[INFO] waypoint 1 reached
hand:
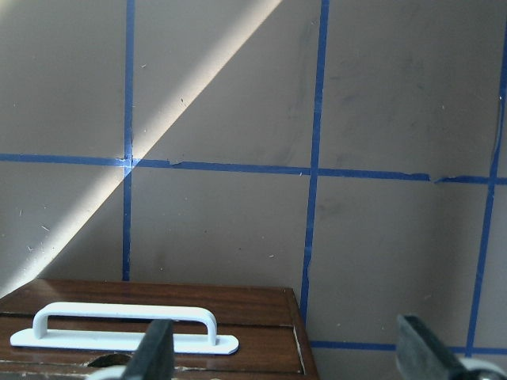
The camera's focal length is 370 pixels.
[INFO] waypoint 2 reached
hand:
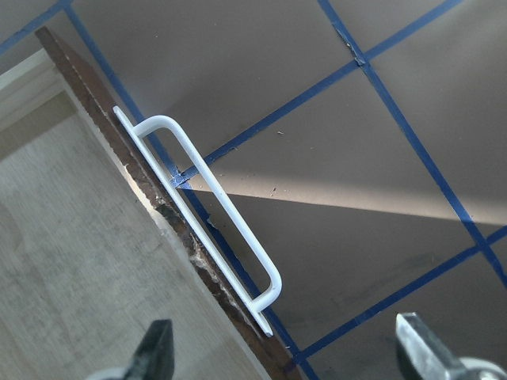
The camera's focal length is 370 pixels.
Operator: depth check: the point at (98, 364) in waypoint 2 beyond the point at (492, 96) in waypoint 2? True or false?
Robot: False
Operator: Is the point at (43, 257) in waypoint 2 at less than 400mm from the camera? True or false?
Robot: True
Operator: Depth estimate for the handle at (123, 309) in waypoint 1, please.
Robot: 328mm
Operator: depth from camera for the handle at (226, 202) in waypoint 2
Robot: 268mm
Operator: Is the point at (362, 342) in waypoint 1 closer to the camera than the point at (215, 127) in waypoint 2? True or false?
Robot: False
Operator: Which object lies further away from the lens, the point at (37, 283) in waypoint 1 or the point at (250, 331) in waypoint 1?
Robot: The point at (37, 283) in waypoint 1
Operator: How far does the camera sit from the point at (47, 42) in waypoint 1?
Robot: 456mm
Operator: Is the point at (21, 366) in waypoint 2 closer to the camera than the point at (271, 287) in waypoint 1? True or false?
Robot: True
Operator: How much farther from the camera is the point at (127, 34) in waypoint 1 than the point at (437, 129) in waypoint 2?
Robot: 63mm
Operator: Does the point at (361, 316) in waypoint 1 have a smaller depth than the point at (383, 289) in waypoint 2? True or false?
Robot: False
